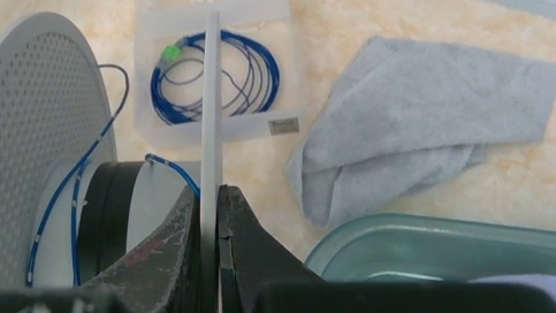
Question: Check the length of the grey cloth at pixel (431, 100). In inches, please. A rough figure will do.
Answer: roughly 11 in

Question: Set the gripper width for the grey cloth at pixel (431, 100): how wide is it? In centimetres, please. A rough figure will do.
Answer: roughly 15 cm

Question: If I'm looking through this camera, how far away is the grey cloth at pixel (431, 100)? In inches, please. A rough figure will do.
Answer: roughly 19 in

